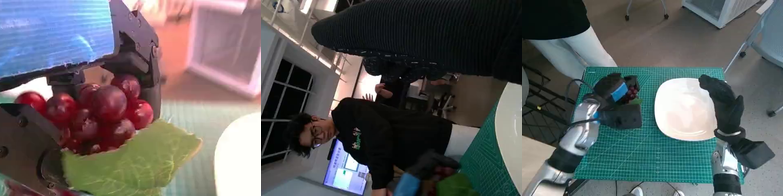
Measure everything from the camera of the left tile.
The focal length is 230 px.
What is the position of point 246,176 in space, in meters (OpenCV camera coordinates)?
(0.116, 0.079, 0.237)

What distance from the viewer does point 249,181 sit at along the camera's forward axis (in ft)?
0.777

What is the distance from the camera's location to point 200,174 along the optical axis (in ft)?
0.833

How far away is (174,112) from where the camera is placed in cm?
35.4

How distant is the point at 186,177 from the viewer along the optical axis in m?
0.250

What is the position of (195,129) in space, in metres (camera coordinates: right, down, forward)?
(0.088, 0.043, 0.319)

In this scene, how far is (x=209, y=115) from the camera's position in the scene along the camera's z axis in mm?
347

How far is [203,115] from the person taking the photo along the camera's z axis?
0.346m

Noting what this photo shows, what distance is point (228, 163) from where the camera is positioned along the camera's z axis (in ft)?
0.675

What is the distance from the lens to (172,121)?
33.5cm

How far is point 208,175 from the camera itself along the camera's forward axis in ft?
0.828

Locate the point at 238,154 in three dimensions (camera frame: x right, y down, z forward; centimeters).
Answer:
(10.4, 5.5, 22.7)
